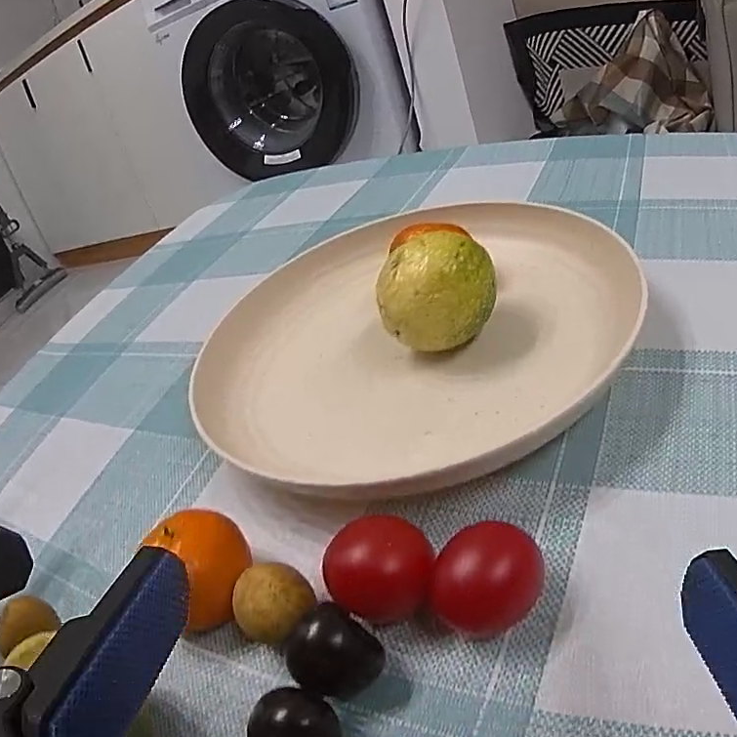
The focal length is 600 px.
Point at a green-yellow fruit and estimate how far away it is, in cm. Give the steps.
Position in the image: (437, 277)
Opposite edges: (435, 231), (435, 351)
Span in the image = 351 - 231 = 120 px
True span ~ 4.7 cm
Distance = focal length * true span / span in the image = 600 * 4.7 / 120 = 23.5 cm
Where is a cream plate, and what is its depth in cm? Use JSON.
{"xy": [307, 396], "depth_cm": 25.5}
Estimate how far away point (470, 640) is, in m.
0.156
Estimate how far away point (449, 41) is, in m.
1.066
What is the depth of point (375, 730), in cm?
14.0
